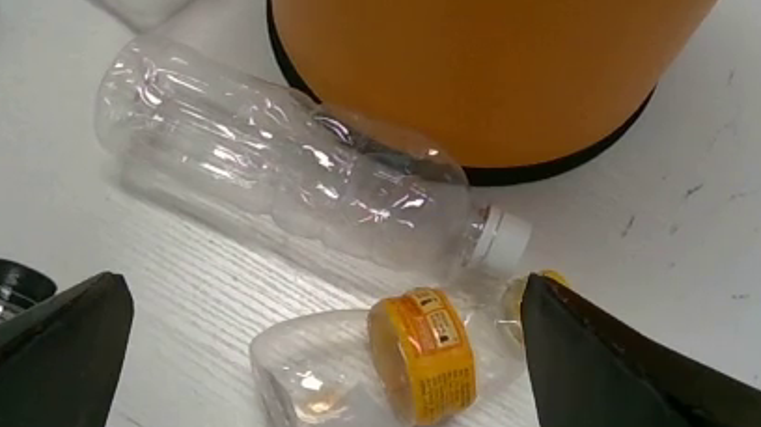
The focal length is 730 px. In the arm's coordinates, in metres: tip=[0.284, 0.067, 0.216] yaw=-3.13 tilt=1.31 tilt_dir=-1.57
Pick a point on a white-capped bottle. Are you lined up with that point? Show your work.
White-capped bottle: at (338, 191)
Spot straight below the gripper: (324, 421)
Gap right in the picture ≈ 0.004 m
Gap up in the picture ≈ 0.113 m
Picture right, in the arm's axes = (cos(yaw), sin(yaw)) = (cos(-3.13), sin(-3.13)) = (-1.000, -0.012)
Picture up, in the arm's axes = (-sin(yaw), cos(yaw)) = (0.012, -1.000)
Move = gap right · picture right + gap up · picture up = 0.004 · (-1.000, -0.012) + 0.113 · (0.012, -1.000) = (-0.003, -0.113) m
Target = tip + move = (0.284, 0.067) + (-0.003, -0.113) = (0.281, -0.046) m
Distance to move = √((-0.003)² + (-0.113)²) = 0.113 m
Lined up (within 0.02 m)? 0.113 ≥ 0.02, so no
